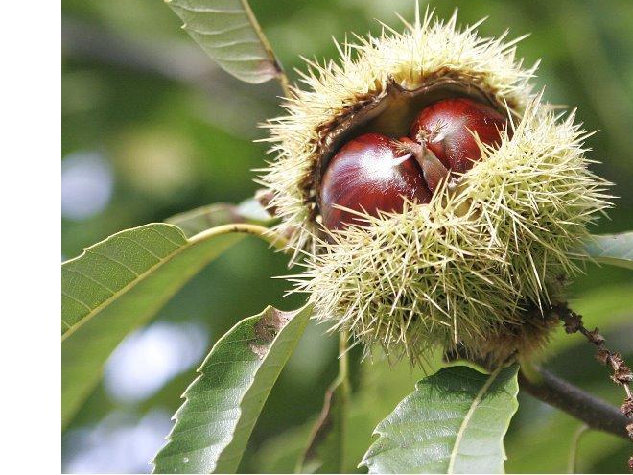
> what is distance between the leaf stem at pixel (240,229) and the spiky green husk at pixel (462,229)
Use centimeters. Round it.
It's about 6 centimeters.
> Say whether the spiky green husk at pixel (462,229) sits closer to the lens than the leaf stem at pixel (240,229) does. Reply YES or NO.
YES.
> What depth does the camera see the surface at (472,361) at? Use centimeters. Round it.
I'd say 28 centimeters.
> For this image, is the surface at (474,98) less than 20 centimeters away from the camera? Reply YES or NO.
NO.
